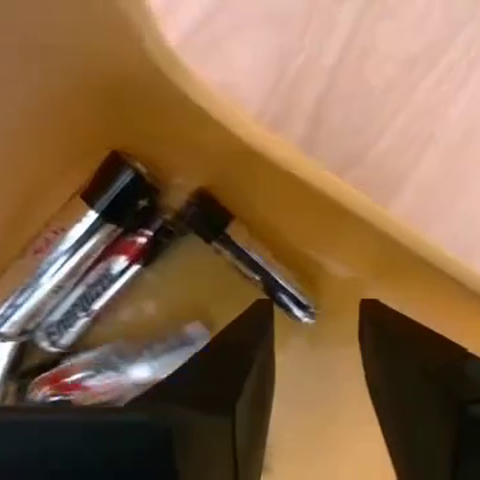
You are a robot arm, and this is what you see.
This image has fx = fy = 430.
For a straight-on approach to the silvery battery seen at x=111, y=207, shift the end effector 0.049 m left and 0.029 m up.
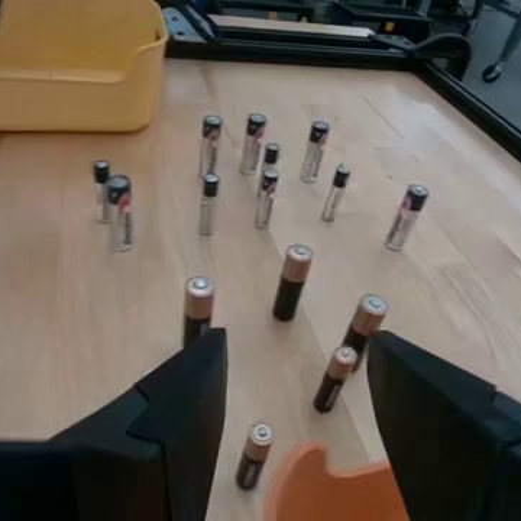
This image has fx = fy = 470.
For a straight-on approach to the silvery battery seen at x=319, y=128, shift the end effector 0.034 m right and 0.027 m up.
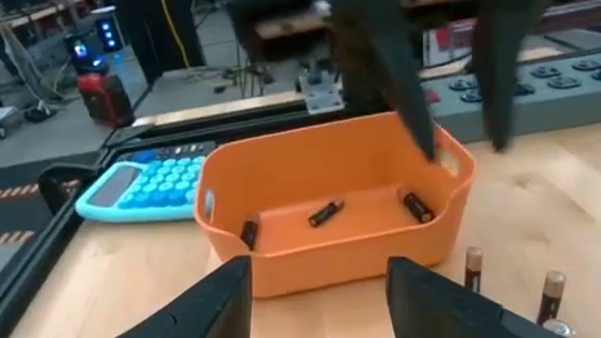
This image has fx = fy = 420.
For a straight-on approach to the small dark battery seen at x=553, y=280, shift the end effector 0.160 m right and 0.086 m down.
